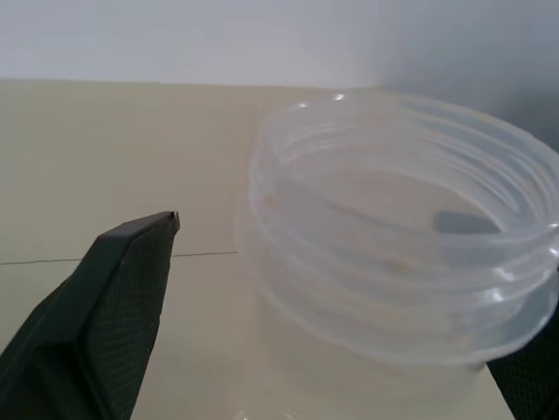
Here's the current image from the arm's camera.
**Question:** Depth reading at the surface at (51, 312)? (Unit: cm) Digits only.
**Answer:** 5.8

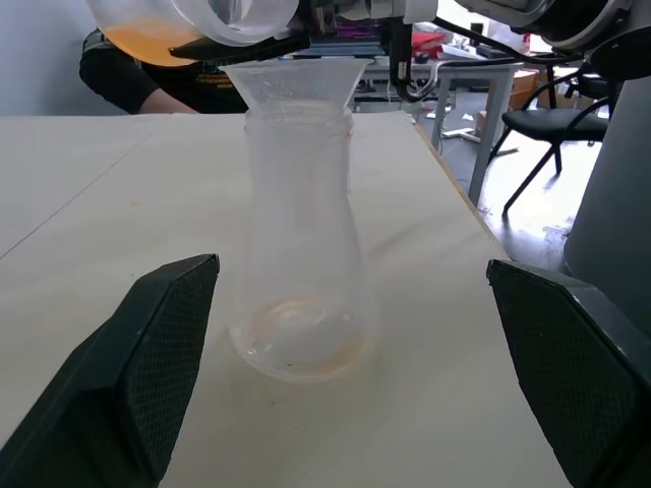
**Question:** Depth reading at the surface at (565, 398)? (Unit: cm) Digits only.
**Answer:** 7.0

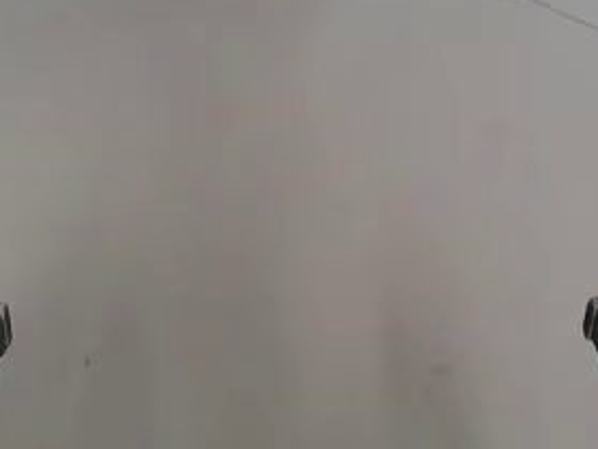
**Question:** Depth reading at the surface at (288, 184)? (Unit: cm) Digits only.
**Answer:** 21.6

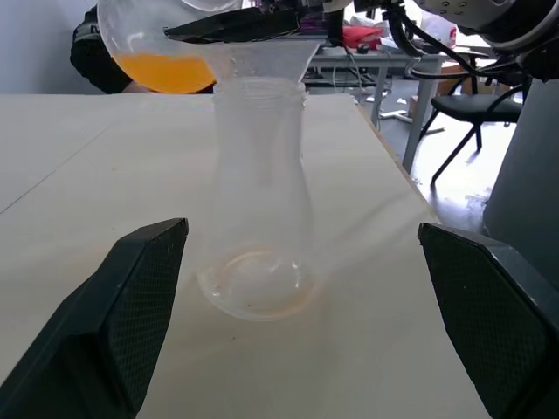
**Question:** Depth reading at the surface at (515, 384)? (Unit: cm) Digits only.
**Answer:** 6.3

